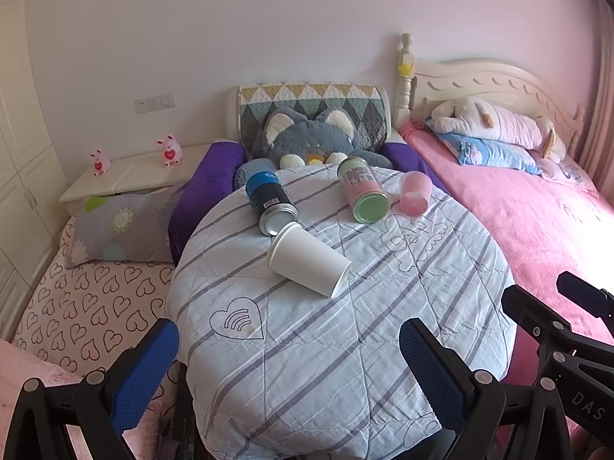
Q1. Where along the depth axis is the blue can, counting from the camera? I need it in mm. Leave out the unit.
A1. 396

Q2. How wide is the white paper cup at [296, 254] from the gripper's point of view? I need it in mm. Leave out the unit.
A2. 58

Q3. In three-dimensional space, how far apart are the white paper cup at [296, 254] and the grey plush cushion at [128, 225]? I need it in mm. Leave out the unit.
A3. 924

Q4. How long would a straight line from the pink cup at [417, 186] to the blue can at [270, 201] be? I need it in mm. Leave out the unit.
A4. 260

